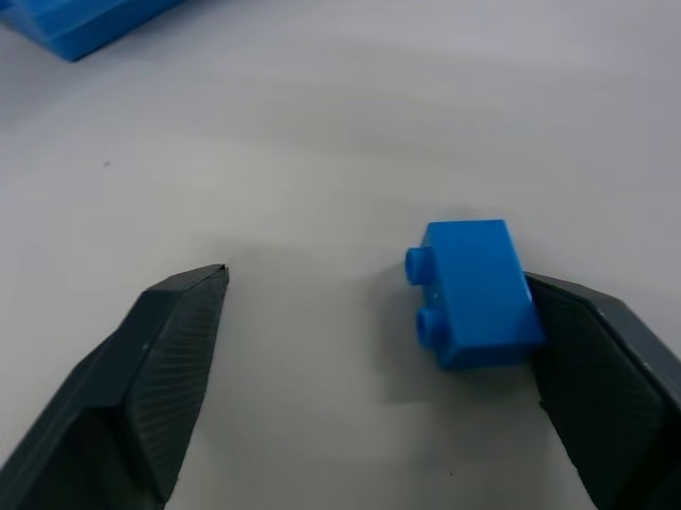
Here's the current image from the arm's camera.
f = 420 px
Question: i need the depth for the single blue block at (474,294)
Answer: roughly 8.8 centimeters

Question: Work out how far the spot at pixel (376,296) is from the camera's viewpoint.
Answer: roughly 10.7 centimeters

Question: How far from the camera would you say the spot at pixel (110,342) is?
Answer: roughly 6.4 centimeters

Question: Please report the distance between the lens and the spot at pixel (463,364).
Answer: roughly 9.3 centimeters

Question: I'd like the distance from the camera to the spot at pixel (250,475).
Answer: roughly 8.3 centimeters

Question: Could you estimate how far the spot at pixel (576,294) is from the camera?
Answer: roughly 7.5 centimeters

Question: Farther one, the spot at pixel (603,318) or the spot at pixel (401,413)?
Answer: the spot at pixel (401,413)

